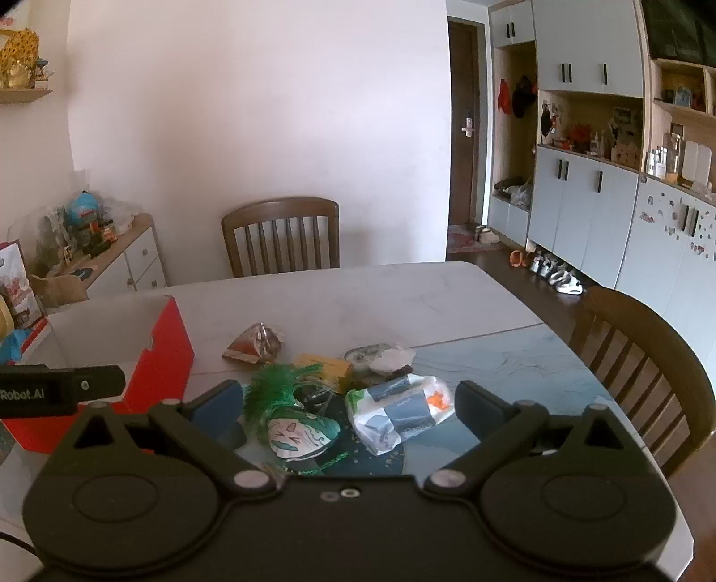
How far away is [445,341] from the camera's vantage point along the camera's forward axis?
0.486 meters

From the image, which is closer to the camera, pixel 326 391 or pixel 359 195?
pixel 326 391

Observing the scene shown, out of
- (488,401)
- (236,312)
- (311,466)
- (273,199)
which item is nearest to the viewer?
(488,401)

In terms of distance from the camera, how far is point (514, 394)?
0.380 meters

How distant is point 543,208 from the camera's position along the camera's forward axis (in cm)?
217.4

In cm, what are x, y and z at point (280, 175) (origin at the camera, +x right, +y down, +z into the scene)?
(-27.6, -50.5, 120.1)

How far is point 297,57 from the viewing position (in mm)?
972

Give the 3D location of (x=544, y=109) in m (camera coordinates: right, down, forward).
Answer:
(1.468, -1.494, 1.902)

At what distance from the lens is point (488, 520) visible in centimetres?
4.3

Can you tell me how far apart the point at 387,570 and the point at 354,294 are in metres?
0.583

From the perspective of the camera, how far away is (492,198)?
2.816m

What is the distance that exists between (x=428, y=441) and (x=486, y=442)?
0.970 ft

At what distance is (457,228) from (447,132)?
1.863m

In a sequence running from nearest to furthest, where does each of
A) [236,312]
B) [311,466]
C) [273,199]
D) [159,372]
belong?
1. [311,466]
2. [159,372]
3. [236,312]
4. [273,199]

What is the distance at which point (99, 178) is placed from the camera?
1008 millimetres

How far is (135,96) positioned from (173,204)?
49.4 centimetres

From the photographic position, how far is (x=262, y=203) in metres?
1.164

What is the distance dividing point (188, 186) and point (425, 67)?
3.467 feet

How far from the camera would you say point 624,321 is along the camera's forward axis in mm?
508

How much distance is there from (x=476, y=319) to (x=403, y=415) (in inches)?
10.57

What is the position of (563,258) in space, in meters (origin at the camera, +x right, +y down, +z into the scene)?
(1.555, -0.348, 2.082)

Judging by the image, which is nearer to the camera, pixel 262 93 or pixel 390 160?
pixel 262 93

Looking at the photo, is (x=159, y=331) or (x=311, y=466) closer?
(x=311, y=466)
